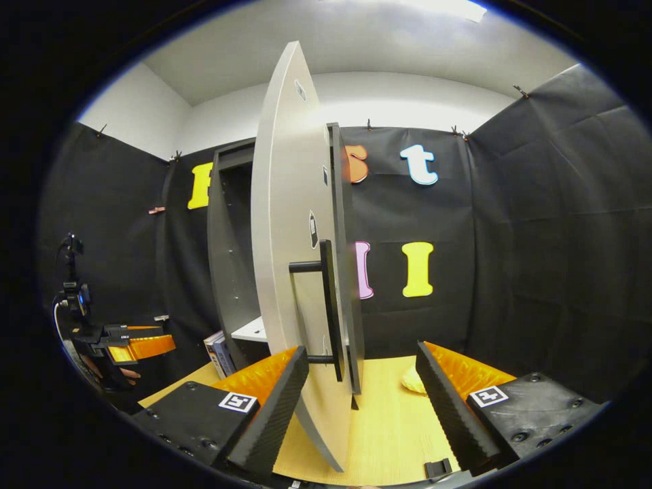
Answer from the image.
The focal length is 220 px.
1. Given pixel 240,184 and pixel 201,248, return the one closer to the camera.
Pixel 240,184.
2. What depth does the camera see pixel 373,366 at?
76 cm.
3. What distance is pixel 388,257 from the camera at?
100 cm.
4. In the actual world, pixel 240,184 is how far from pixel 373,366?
94 cm.
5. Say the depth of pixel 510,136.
60 cm.
